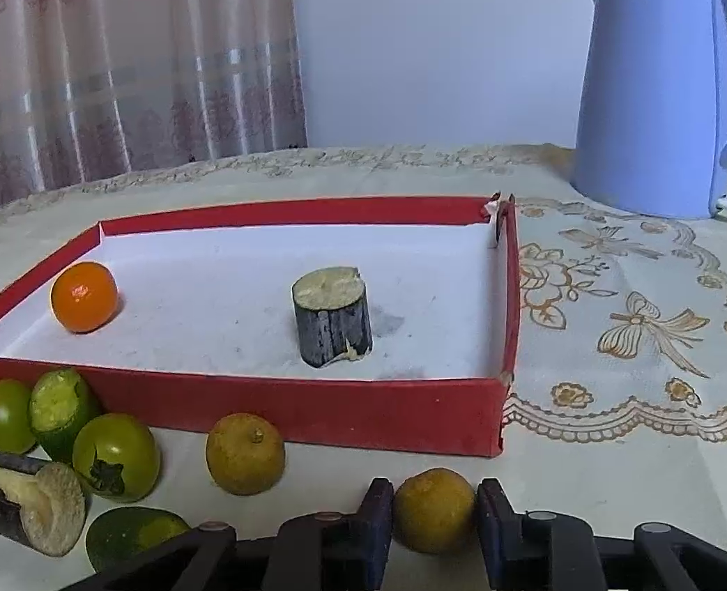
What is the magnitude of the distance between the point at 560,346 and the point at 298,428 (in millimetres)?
131

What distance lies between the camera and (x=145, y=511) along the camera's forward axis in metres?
0.138

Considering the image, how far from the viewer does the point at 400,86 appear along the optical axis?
1182 millimetres

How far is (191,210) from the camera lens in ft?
1.225

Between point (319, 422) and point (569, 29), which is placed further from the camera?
point (569, 29)

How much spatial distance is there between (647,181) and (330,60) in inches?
41.56

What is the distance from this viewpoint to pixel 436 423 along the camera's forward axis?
17.2 cm

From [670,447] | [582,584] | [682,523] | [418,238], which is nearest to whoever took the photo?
[582,584]

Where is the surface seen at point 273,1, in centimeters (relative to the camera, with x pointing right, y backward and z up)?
(-26.0, -122.5, 78.7)

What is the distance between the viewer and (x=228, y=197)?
514 millimetres

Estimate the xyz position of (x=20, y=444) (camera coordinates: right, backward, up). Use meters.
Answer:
(-0.162, -0.196, -0.061)

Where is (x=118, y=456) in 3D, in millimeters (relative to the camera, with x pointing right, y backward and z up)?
(-88, -164, -53)

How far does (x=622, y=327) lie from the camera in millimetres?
245

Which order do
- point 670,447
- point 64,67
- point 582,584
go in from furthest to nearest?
1. point 64,67
2. point 670,447
3. point 582,584

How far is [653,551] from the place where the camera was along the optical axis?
0.068 m

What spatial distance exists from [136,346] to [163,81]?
994 millimetres

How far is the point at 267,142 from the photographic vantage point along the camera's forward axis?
137.7cm

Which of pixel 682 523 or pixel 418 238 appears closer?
pixel 682 523

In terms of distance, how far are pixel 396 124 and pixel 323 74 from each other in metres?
0.253

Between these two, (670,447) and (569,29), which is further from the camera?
(569,29)

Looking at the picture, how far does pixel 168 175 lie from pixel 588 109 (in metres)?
0.514

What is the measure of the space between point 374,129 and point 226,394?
1.184 m

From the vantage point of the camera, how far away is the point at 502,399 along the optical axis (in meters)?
0.164
